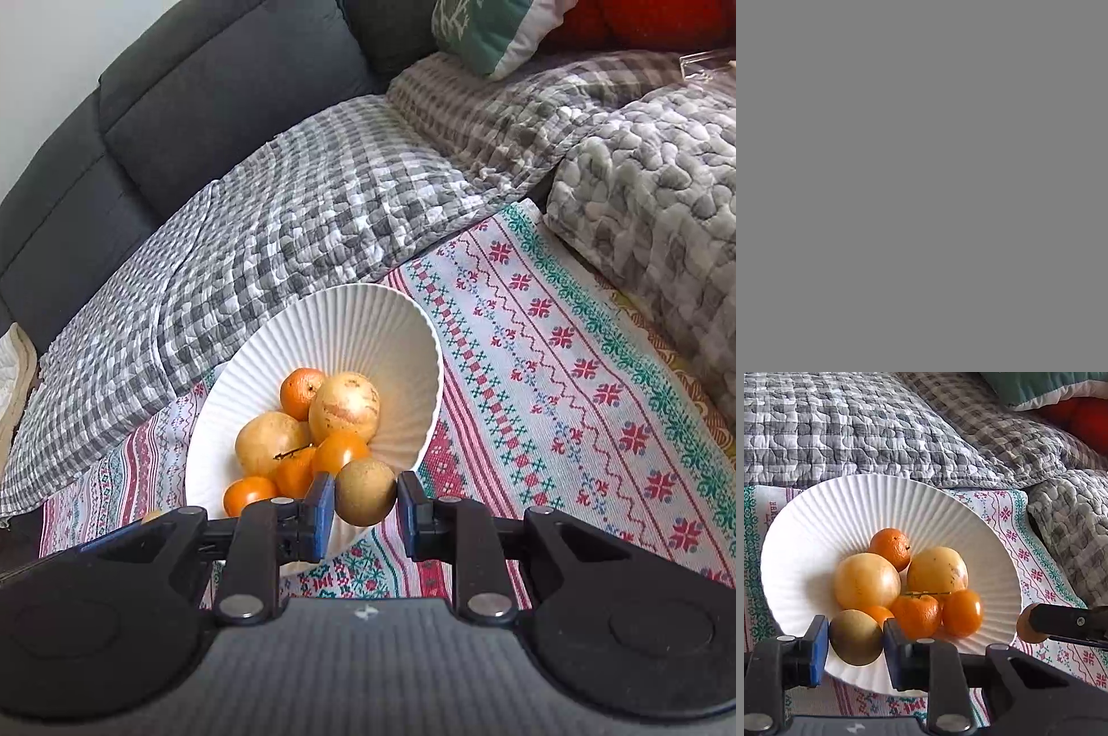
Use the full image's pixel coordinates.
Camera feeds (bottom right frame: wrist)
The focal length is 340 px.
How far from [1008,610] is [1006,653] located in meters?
0.17

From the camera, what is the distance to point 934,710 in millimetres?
68

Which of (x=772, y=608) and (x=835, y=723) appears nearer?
(x=835, y=723)

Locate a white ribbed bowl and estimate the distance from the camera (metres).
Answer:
(820, 519), 0.273 metres

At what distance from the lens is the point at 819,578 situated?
24.7cm

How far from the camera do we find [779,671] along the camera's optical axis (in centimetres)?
7.9

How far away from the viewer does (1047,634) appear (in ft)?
0.55

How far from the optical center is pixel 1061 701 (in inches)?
2.75

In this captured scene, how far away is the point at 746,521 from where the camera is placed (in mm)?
270

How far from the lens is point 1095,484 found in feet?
1.42

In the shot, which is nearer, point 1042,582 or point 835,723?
point 835,723

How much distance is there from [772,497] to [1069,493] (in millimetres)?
352

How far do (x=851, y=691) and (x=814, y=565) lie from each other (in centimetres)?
10.2

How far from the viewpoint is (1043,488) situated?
416mm

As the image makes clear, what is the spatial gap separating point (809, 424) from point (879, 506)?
0.12 m

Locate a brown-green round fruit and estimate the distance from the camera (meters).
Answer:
[856, 637], 0.143 meters

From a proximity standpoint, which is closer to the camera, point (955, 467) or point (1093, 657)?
point (1093, 657)

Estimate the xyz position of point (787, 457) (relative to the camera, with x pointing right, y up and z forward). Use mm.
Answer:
(-137, 99, 308)

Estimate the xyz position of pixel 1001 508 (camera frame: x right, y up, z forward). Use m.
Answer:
(0.090, 0.052, 0.385)
